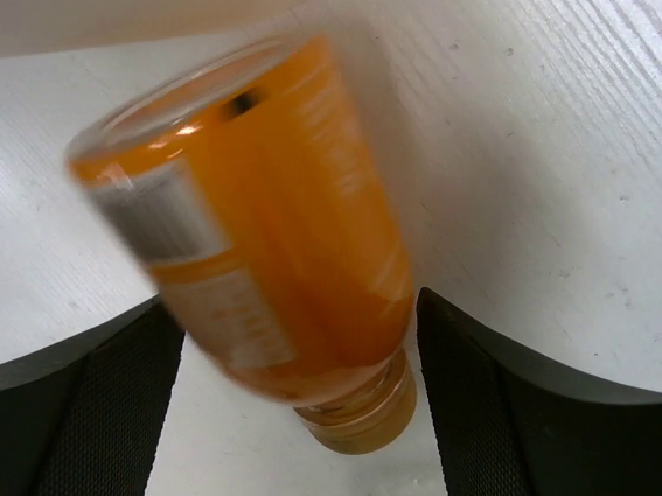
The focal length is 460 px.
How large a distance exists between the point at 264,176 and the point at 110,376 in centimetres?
5.4

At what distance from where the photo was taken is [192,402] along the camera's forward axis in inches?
8.51

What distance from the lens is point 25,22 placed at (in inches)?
6.32

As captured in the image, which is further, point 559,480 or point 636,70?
point 636,70

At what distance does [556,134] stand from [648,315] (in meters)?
0.061

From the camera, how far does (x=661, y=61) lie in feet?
0.362

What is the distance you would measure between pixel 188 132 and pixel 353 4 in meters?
0.074

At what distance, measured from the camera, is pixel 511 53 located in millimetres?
119

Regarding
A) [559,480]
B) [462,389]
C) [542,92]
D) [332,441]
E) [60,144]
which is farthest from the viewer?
[60,144]

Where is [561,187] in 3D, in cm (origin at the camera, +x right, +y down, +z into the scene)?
(6.4, -1.7, 12.8)

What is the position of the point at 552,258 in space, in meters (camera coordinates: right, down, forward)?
(0.066, 0.003, 0.137)

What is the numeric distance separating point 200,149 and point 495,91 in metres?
0.085

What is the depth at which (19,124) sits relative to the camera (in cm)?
18.1

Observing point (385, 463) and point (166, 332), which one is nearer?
point (166, 332)

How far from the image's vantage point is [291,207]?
0.285 ft

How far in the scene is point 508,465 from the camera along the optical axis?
0.247 feet

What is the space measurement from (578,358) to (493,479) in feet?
0.271

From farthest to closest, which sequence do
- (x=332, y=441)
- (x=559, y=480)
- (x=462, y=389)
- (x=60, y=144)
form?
(x=60, y=144)
(x=332, y=441)
(x=462, y=389)
(x=559, y=480)

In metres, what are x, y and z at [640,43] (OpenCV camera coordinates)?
(0.074, -0.049, 0.110)

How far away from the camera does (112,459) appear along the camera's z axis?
0.096 meters

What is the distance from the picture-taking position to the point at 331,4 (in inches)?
5.01

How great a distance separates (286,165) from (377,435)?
95 millimetres

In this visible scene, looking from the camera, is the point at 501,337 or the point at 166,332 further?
the point at 166,332
